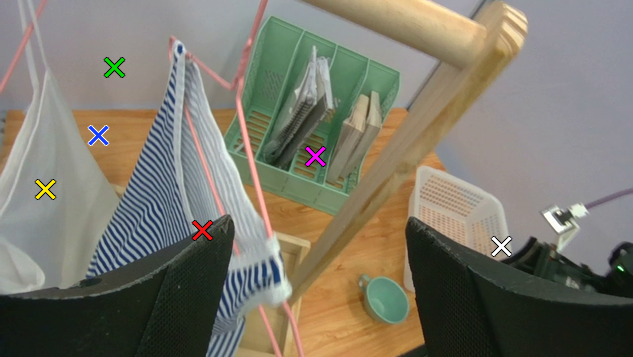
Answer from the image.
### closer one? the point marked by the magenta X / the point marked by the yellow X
point marked by the yellow X

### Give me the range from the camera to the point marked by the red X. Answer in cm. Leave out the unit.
12

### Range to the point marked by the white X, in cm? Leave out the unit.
79

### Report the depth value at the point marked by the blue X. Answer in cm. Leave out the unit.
70

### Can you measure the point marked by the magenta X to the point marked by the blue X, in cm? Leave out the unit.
51

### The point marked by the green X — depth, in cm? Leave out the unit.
68

